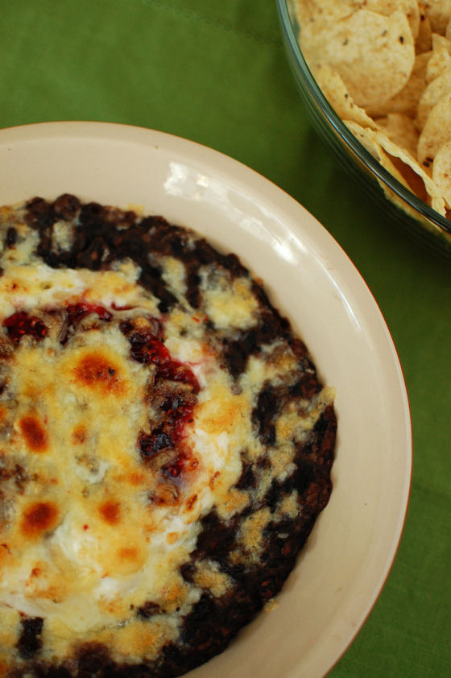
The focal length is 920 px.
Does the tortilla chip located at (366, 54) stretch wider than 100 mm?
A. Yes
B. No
B
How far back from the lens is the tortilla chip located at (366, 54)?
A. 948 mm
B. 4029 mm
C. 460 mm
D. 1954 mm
C
